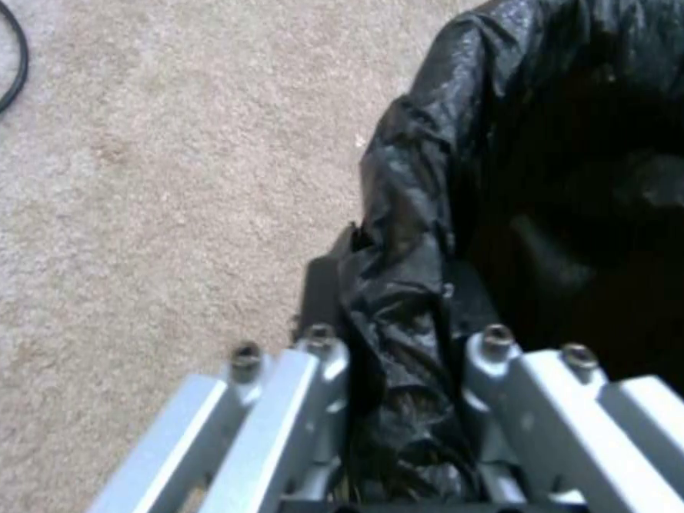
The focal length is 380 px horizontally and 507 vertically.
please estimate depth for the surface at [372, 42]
About 50.1 cm

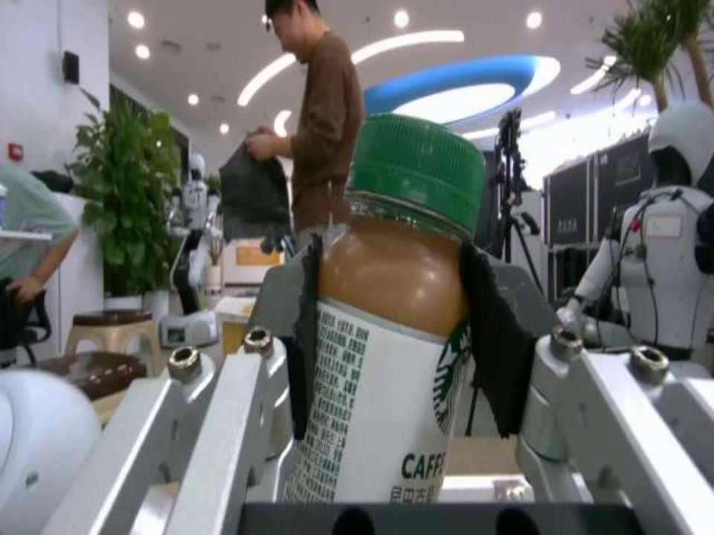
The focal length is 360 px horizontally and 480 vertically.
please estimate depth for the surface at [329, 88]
About 135.5 cm

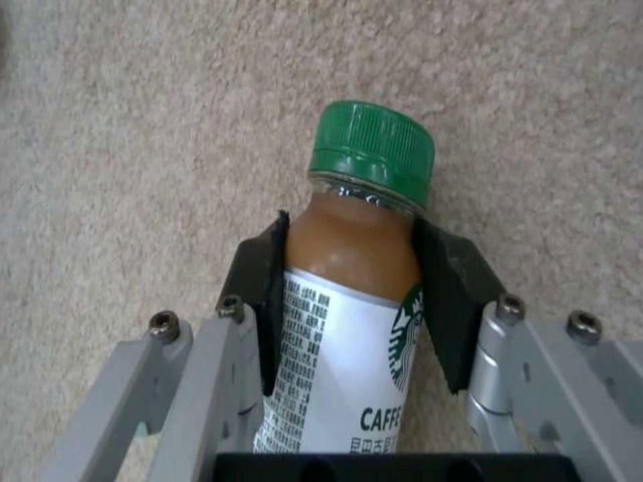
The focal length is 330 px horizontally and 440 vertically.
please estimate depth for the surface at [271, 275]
About 9.5 cm

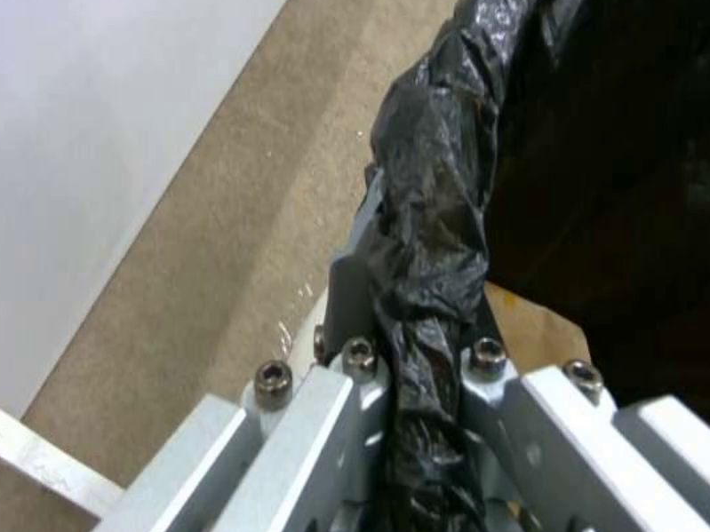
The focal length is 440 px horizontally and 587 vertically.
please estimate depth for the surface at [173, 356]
About 51.8 cm

